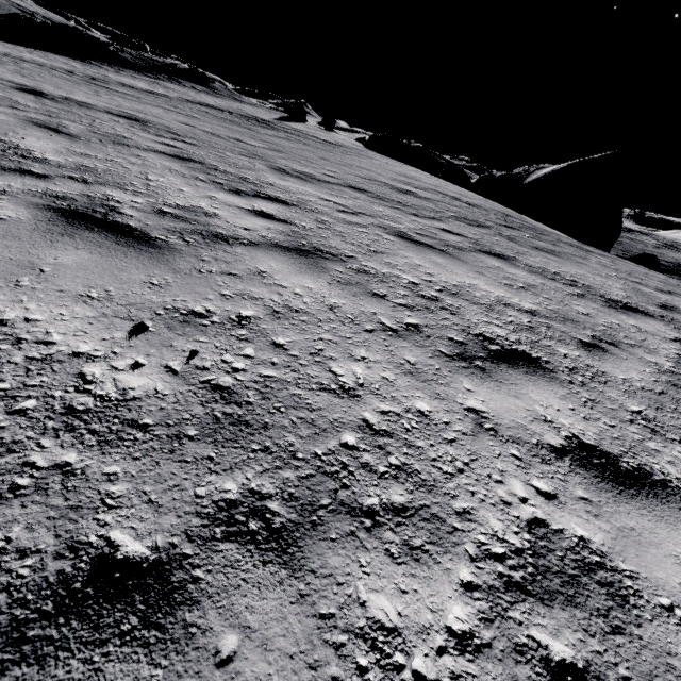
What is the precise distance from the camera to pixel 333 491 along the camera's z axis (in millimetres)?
1299

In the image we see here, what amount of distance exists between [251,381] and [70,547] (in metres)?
0.89

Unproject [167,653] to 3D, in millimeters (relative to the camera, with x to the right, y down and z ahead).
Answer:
(-414, 750, 815)

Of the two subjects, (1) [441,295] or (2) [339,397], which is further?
(1) [441,295]

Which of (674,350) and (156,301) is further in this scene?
(674,350)

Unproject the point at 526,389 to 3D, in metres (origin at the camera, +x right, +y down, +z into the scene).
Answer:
(1.28, 0.34, 2.35)

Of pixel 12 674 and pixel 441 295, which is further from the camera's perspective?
pixel 441 295

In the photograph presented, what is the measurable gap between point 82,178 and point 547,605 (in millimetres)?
4964

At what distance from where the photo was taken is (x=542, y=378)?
2.56 m

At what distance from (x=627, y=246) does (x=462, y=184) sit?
4543 centimetres

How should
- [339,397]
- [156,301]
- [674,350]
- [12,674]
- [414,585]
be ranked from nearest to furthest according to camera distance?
[12,674]
[414,585]
[339,397]
[156,301]
[674,350]

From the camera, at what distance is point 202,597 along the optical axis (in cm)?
92

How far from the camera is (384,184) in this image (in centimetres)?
1080

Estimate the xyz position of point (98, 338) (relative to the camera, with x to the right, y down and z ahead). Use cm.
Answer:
(-117, -1, 165)

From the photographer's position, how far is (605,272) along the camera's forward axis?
7.58m

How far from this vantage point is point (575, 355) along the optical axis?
312cm

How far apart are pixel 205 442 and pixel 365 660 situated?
2.81ft

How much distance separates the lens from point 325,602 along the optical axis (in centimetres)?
99

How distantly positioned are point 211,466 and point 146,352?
0.74 metres

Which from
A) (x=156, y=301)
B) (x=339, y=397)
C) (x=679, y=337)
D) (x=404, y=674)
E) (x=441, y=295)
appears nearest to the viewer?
(x=404, y=674)

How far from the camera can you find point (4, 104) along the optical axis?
5.74m

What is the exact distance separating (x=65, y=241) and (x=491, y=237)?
297 inches

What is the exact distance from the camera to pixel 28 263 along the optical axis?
2.02 m
